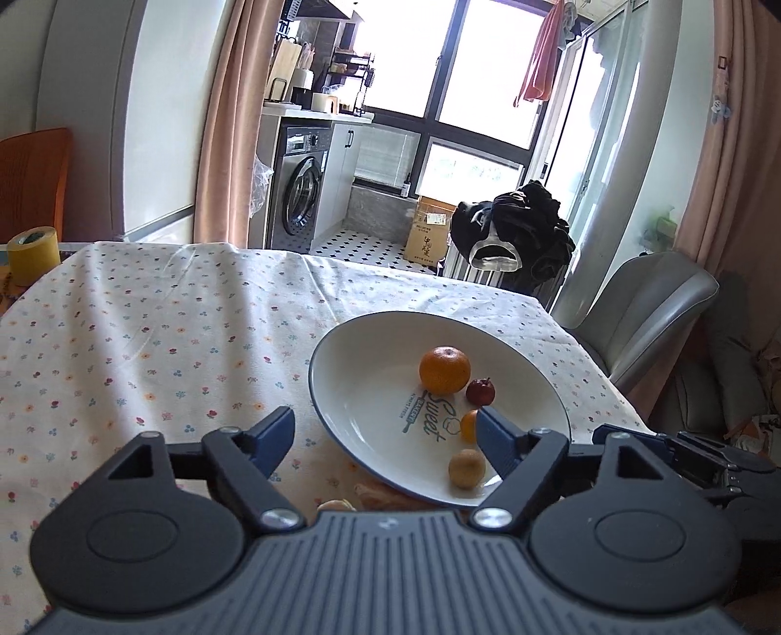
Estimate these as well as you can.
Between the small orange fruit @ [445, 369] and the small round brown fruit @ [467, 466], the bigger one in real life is the small orange fruit.
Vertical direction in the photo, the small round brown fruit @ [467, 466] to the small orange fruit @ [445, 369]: up.
